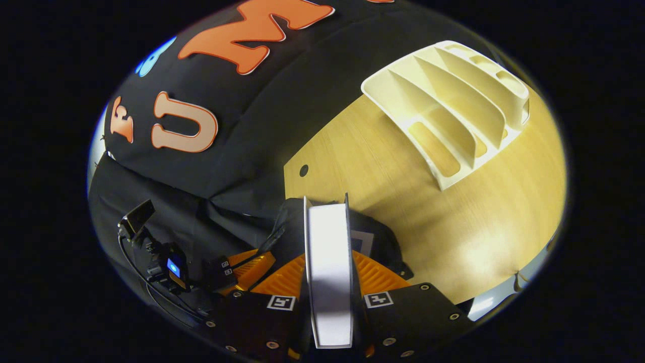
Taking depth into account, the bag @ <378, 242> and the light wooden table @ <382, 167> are 7.9 inches apart.
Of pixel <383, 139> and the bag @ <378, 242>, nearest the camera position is the bag @ <378, 242>.
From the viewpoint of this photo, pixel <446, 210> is 9.9 inches away.
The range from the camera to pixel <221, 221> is 23.2 inches.
